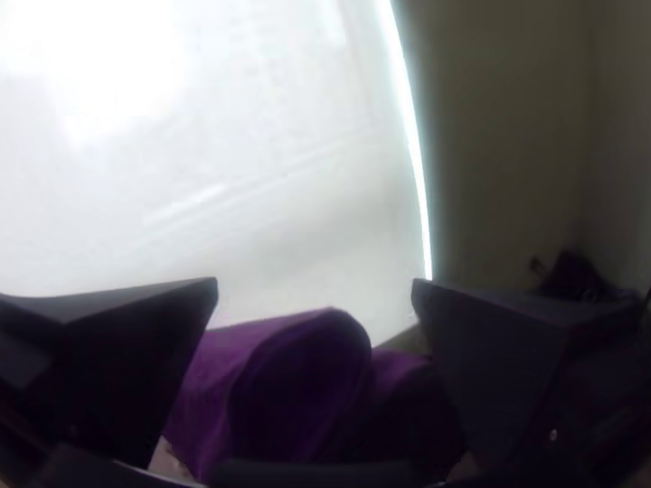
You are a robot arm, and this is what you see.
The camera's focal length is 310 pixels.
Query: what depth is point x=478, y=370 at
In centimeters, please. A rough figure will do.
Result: 7 cm
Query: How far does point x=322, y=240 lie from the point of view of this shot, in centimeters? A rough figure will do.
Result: 66 cm
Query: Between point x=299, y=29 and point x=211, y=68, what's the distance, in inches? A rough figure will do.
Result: 7 in
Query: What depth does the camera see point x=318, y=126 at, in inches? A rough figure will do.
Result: 21 in
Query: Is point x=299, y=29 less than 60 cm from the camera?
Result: yes
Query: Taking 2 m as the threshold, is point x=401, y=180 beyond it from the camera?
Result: no
